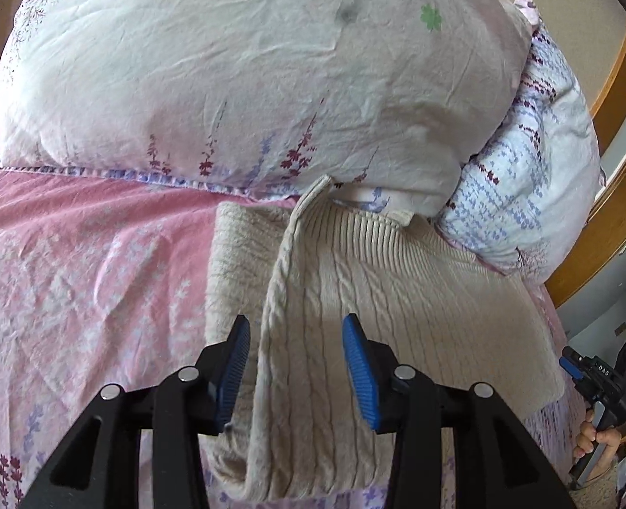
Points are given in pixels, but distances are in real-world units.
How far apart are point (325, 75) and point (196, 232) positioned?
140mm

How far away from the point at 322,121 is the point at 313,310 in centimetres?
12.2

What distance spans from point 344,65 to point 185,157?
0.121m

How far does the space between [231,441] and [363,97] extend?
208 mm

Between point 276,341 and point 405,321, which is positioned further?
point 405,321

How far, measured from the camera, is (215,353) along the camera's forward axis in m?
0.087

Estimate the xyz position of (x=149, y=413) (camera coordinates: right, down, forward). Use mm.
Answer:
(-49, 48, 61)

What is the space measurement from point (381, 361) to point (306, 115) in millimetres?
147

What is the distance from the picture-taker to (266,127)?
0.525ft

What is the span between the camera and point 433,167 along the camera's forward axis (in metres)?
0.227

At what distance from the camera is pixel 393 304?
20.0 cm

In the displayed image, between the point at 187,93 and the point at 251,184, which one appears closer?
the point at 187,93

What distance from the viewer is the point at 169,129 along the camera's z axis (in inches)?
5.51

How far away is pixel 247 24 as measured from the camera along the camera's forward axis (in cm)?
10.8

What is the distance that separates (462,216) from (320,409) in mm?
282

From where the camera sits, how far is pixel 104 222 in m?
0.152

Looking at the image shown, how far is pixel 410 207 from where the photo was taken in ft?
0.842

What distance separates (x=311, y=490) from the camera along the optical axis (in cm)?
9.4

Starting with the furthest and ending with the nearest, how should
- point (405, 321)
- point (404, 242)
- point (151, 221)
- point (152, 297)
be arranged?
point (404, 242), point (405, 321), point (151, 221), point (152, 297)

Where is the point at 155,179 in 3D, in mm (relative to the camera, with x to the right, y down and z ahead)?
(-132, -64, 196)

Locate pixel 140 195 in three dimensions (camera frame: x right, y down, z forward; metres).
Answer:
(-0.135, -0.047, 0.180)

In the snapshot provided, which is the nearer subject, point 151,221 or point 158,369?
point 158,369

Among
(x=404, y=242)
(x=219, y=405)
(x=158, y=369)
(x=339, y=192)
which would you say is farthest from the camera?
(x=404, y=242)
